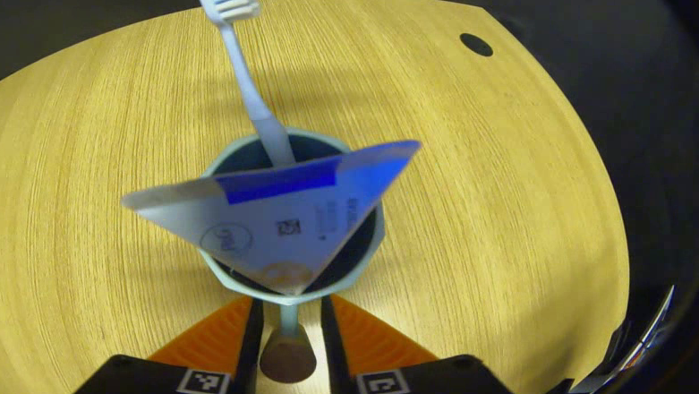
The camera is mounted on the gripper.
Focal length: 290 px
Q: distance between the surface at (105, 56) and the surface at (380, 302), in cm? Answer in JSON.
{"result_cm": 46.6}
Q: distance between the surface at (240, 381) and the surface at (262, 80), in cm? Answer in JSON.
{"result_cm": 27.8}
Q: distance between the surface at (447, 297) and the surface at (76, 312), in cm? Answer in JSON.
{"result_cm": 33.7}
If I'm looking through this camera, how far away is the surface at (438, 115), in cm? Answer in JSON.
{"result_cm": 28.2}
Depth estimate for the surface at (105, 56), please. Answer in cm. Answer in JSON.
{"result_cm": 23.4}
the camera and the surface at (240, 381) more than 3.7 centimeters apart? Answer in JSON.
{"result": true}
